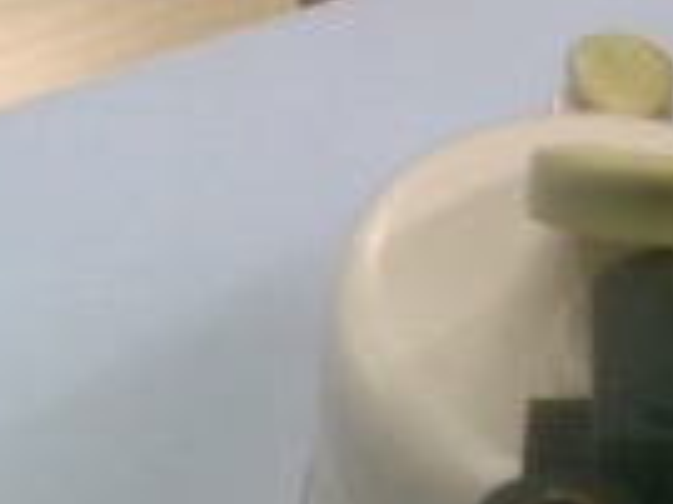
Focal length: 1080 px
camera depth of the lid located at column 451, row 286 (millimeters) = 128
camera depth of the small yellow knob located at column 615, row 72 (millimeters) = 170
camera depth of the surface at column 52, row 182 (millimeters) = 315
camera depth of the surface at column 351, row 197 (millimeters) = 313
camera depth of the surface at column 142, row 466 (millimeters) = 249
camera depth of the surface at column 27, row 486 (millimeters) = 246
